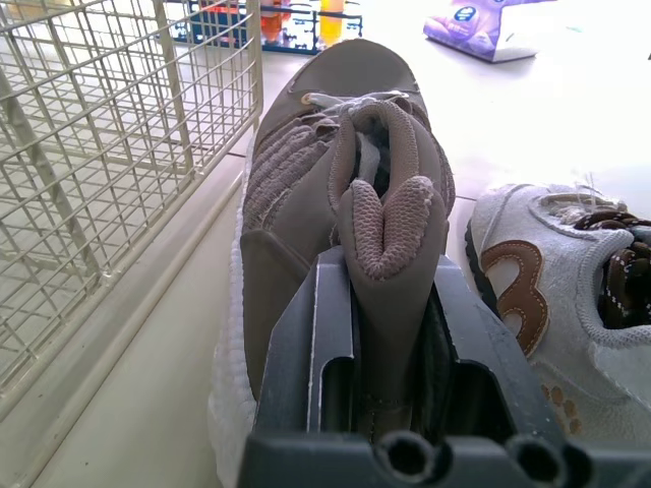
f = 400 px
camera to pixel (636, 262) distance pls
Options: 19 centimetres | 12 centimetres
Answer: 12 centimetres
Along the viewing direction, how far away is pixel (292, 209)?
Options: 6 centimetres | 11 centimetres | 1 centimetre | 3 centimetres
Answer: 11 centimetres
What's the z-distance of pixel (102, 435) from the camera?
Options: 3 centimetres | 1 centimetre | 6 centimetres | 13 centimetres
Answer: 13 centimetres
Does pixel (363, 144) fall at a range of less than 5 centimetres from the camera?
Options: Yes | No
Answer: No
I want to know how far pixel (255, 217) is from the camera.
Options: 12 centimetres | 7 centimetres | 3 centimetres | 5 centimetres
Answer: 12 centimetres
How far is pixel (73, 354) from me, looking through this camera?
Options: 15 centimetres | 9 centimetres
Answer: 15 centimetres
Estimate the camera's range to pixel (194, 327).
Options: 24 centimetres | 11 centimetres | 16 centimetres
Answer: 16 centimetres
